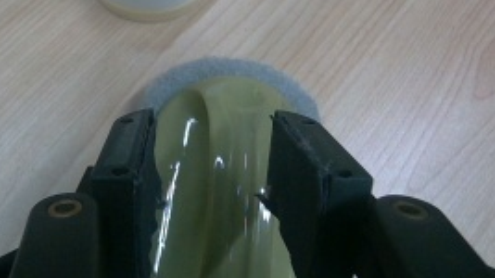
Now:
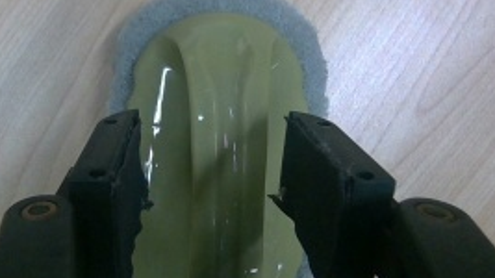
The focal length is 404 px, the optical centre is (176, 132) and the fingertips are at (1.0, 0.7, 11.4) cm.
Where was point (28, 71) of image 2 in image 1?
[56, 118]
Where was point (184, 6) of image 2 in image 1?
[205, 72]
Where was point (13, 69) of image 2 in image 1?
[43, 115]
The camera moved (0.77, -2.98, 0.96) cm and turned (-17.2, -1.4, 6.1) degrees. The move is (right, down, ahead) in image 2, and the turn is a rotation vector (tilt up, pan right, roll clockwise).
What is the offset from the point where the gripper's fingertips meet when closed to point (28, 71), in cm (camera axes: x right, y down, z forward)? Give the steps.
In image 1: (56, 118)
Lens distortion: small
Corrected for the turn = (56, 118) rotated by (17.2, 1.4, -6.1) degrees = (53, 6)
Shift in y = 6 - 71 = -65 px
Pixels from centre = 6 - 132 = -126 px
Depth = (focal length × move down - pixels from centre × move ahead) / shift = (404 × (-2.98) - (-126) × 0.96) / (-65) = (-1203.92 - (-120.96)) / (-65) = -1082.96 / (-65) = 16.7 cm
Right of the camera = (x - centre x) × depth / focal length = (28 - 176) × 16.7 / 404 = -6.1 cm
Down from the camera = (y - centre y) × depth / focal length = (71 - 132) × 16.7 / 404 = -2.5 cm
From the fingertips = (right, down, depth) - fingertips = (-6.1, -2.5, 16.7) - (1.0, 0.7, 11.4) = (-7.1, -3.2, 5.3) cm
Would closing now pinch that exact spot? no
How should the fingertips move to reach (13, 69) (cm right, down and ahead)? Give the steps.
In image 1: (43, 115)
Lens distortion: small
Corrected for the turn = (43, 115) rotated by (17.2, 1.4, -6.1) degrees = (39, 4)
Shift in y = 4 - 69 = -65 px
Pixels from centre = 4 - 132 = -128 px
Depth = (focal length × move down - pixels from centre × move ahead) / shift = (404 × (-2.98) - (-128) × 0.96) / (-65) = (-1203.92 - (-122.88)) / (-65) = -1081.04 / (-65) = 16.6 cm
Right of the camera = (x - centre x) × depth / focal length = (13 - 176) × 16.6 / 404 = -6.7 cm
Down from the camera = (y - centre y) × depth / focal length = (69 - 132) × 16.6 / 404 = -2.6 cm
From the fingertips = (right, down, depth) - fingertips = (-6.7, -2.6, 16.6) - (1.0, 0.7, 11.4) = (-7.7, -3.3, 5.2) cm
Would closing now pinch that exact spot? no
